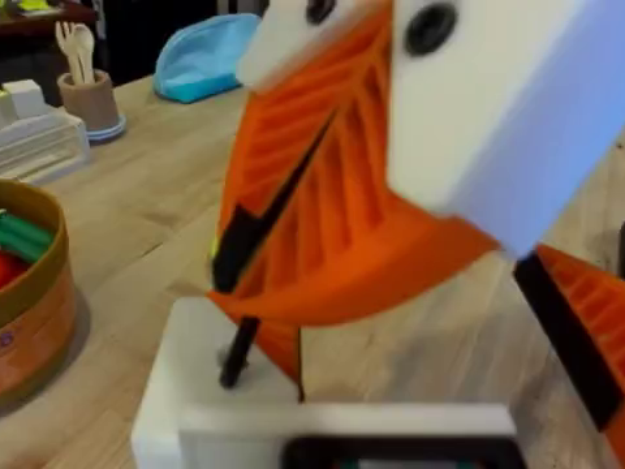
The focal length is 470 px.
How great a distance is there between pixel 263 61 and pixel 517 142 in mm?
90

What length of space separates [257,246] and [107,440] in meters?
0.22

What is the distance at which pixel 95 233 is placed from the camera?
435 millimetres

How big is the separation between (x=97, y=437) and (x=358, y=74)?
27.2 centimetres

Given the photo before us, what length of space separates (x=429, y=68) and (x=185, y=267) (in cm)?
35.0

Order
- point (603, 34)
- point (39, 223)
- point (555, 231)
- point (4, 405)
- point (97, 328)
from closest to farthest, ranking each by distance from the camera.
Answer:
point (603, 34) < point (4, 405) < point (39, 223) < point (97, 328) < point (555, 231)

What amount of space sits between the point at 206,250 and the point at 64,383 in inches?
6.48

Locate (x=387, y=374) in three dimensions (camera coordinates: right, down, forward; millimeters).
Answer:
(54, 102, 346)

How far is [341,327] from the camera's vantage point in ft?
1.24

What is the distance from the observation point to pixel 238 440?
0.10 metres

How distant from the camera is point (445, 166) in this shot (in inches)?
3.44

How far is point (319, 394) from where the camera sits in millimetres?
326

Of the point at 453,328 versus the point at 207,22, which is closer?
the point at 453,328

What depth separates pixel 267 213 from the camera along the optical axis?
0.14 m

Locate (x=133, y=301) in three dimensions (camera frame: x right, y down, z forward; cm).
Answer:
(-14.3, 5.4, 37.4)

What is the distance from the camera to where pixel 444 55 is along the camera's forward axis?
3.66 inches

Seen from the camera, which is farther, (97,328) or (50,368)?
(97,328)

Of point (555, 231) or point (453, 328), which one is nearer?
point (453, 328)

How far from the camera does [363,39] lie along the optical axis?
12.7 cm

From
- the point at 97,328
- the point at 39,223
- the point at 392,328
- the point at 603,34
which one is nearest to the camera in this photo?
the point at 603,34

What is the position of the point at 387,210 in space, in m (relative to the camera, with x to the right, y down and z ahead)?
(0.016, -0.005, 0.099)

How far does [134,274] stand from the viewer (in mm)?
398

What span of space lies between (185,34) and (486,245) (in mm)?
660
